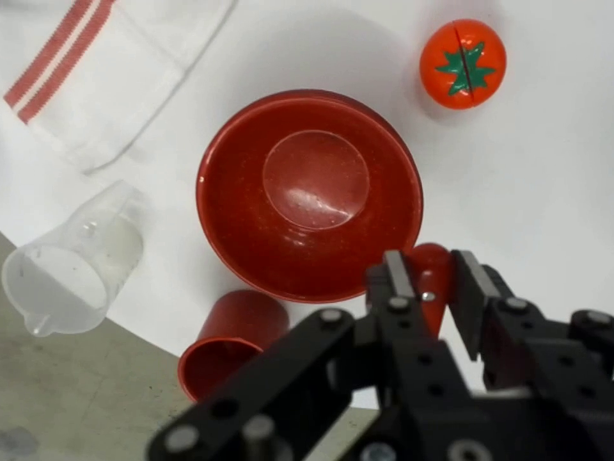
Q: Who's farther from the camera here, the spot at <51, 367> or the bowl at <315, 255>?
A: spot at <51, 367>
